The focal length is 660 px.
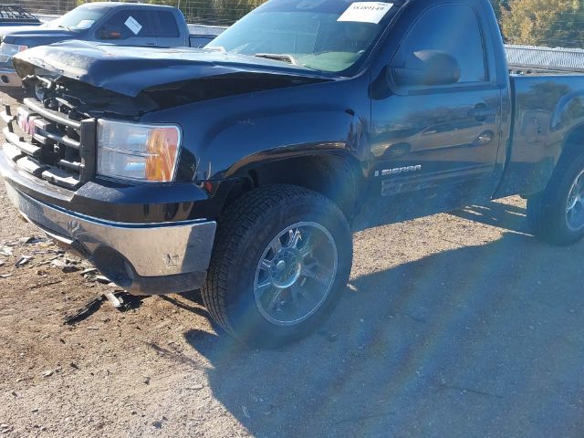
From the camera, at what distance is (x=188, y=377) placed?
338cm

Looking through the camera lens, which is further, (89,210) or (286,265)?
(286,265)

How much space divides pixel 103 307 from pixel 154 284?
104 cm

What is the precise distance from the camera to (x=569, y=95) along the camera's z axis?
5.17 metres

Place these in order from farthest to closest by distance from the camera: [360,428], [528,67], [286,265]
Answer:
[528,67] → [286,265] → [360,428]

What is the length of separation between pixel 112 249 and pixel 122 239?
0.10 meters

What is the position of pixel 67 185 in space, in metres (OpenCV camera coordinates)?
(-1.11, -0.17, 3.28)

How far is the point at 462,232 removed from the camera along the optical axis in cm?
604

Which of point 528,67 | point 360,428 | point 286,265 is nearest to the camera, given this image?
point 360,428

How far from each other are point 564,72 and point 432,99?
2432mm

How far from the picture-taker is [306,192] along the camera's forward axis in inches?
141

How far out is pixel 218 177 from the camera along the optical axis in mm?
3152

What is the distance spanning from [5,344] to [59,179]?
0.96 meters

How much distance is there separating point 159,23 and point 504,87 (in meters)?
9.98

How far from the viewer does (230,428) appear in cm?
299

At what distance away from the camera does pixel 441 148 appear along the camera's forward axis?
4205 millimetres

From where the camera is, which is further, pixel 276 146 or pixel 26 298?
pixel 26 298

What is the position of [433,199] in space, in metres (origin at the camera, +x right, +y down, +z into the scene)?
(0.96, -0.13, 4.41)

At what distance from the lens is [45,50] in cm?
359

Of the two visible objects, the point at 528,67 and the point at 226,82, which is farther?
the point at 528,67

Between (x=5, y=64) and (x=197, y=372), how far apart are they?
1029cm

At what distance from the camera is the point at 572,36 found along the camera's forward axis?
23.9m

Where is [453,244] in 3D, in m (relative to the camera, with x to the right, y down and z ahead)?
(1.41, 0.22, 5.69)
